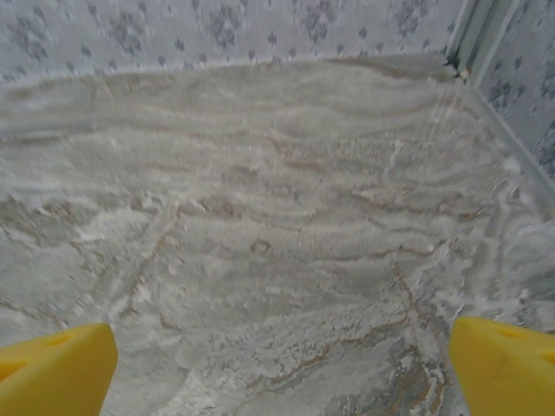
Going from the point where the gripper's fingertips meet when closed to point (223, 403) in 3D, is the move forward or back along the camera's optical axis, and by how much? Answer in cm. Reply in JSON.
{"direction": "forward", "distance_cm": 9.3}

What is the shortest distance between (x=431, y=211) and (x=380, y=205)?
0.040 m

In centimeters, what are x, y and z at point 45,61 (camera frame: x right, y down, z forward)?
(-26.9, -16.7, 38.5)

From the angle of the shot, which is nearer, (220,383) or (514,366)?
(514,366)

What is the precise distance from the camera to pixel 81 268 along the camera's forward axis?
24.2 centimetres

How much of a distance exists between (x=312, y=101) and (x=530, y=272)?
0.246 meters

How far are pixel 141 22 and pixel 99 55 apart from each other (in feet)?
0.220

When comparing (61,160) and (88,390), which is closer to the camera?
(88,390)

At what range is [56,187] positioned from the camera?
29.0 cm

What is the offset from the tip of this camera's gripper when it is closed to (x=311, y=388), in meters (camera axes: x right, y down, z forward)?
(0.017, 0.067, 0.096)

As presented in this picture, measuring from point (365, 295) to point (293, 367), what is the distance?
0.066 m

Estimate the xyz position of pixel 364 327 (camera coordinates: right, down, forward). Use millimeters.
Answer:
(53, 75, 211)

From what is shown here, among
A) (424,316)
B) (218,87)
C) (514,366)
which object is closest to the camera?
(514,366)

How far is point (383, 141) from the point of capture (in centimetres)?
31.9

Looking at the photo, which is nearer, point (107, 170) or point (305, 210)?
point (305, 210)

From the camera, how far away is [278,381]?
7.58 inches

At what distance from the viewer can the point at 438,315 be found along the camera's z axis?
8.43 inches

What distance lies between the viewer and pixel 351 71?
1.296ft

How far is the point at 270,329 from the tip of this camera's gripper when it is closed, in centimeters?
12.5

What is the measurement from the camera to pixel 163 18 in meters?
0.362

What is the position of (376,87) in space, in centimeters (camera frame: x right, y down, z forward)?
(10.8, -13.4, 37.5)

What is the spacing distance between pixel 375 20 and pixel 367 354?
35.5 cm

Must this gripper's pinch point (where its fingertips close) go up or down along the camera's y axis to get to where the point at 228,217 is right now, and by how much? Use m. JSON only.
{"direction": "up", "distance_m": 0.028}

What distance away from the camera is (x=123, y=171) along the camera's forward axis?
301 millimetres

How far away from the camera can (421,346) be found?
0.203 m

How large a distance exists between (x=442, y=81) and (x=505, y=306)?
0.873 ft

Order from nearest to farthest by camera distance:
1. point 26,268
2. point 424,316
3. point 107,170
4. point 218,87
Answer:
point 424,316 < point 26,268 < point 107,170 < point 218,87
